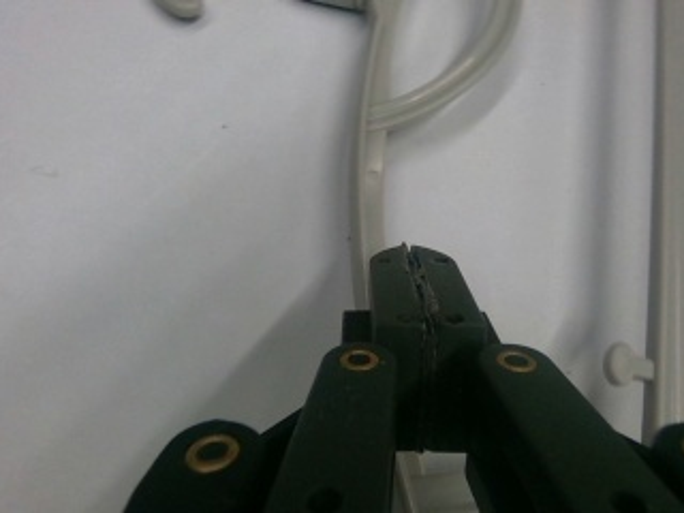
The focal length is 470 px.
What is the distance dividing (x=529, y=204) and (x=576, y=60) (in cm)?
7.0

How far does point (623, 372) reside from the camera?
0.118 meters

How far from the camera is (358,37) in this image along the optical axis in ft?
0.564

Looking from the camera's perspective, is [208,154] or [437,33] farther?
[437,33]

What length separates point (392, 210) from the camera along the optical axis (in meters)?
0.144

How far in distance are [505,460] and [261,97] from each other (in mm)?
137

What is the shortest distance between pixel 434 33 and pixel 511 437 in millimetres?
159

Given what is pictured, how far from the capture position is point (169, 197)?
0.143 metres

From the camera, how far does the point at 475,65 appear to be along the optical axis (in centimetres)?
16.9

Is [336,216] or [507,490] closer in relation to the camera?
[507,490]

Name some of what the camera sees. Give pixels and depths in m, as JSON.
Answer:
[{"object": "small peg", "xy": [625, 362], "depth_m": 0.122}]

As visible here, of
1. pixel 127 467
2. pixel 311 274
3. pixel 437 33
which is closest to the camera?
pixel 127 467

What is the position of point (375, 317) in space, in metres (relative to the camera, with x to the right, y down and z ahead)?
(0.006, 0.011, 0.080)

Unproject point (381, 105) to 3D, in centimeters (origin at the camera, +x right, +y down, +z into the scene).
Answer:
(1.4, -5.1, 15.7)

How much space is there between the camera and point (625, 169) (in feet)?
0.505

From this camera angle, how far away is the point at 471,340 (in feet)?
0.254

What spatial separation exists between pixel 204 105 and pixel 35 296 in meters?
0.077

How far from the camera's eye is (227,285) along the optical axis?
13.3 centimetres
